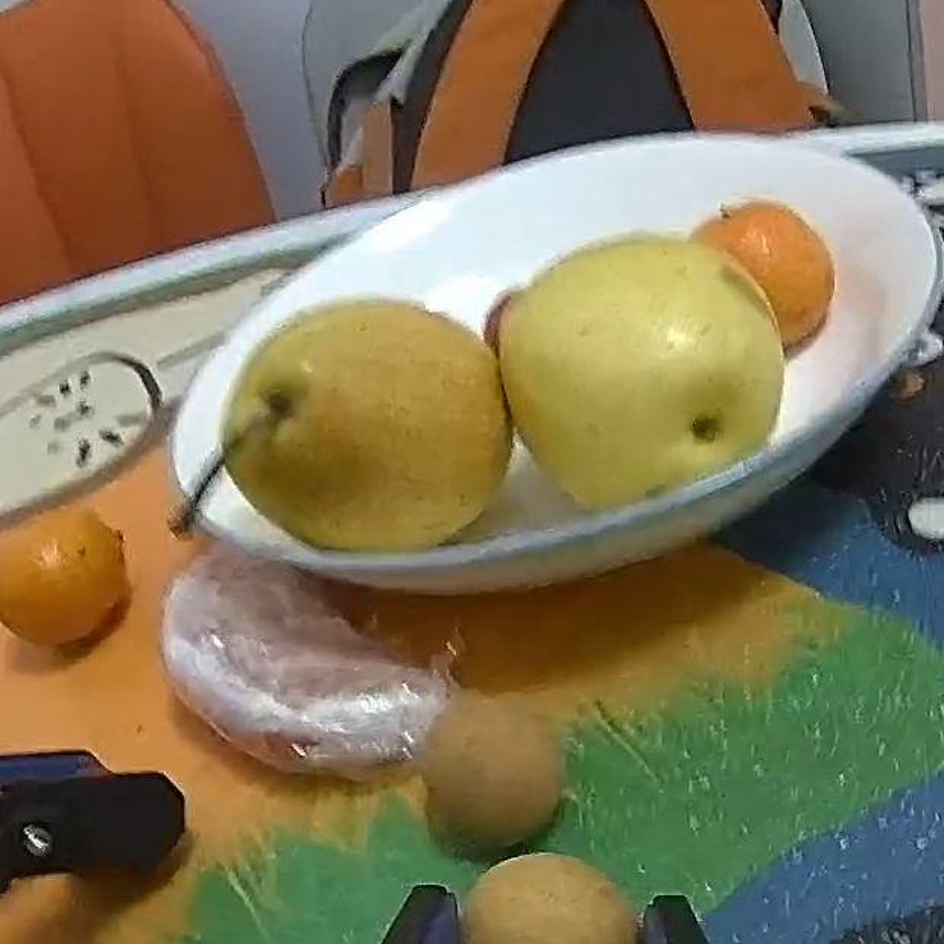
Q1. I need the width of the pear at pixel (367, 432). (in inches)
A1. Roughly 2.4 in.

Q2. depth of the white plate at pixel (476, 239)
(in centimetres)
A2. Roughly 35.9 cm.

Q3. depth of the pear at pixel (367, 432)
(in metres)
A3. Roughly 0.221 m.

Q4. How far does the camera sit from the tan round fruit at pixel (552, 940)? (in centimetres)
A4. Roughly 13.6 cm.

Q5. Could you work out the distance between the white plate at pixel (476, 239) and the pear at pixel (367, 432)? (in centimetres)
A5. Roughly 16.5 cm.

